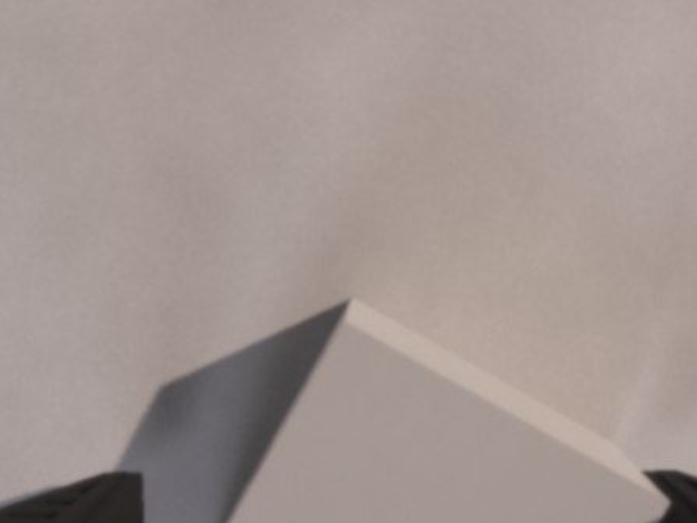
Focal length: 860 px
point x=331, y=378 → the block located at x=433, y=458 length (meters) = 0.017
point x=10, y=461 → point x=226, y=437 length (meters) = 0.036
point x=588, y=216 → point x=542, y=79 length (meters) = 0.024
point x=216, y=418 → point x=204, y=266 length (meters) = 0.025
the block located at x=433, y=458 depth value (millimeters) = 113
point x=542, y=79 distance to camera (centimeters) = 13.8
